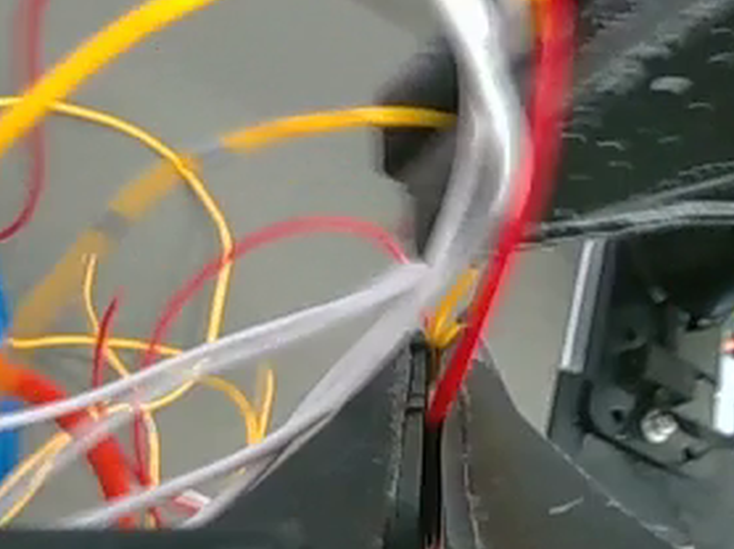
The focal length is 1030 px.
Operator: Report the depth value at pixel column 394, row 225. In mm, please. Reply in plain English.
Robot: 420mm or so.
Operator: Report the depth value at pixel column 162, row 254. In mm, please. Reply in plain English.
Robot: 363mm or so.
Operator: Report the depth value at pixel column 333, row 339. In mm, please. Reply in plain English.
Robot: 386mm or so.
Operator: Report the depth value at pixel column 80, row 304. In mm, please. Reply in plain English.
Robot: 342mm or so.
Operator: Report the depth value at pixel column 109, row 299. In mm, please. Reply in plain English.
Robot: 348mm or so.
Operator: Report the depth value at pixel column 178, row 162. In mm, please. Reply in plain English.
Robot: 375mm or so.
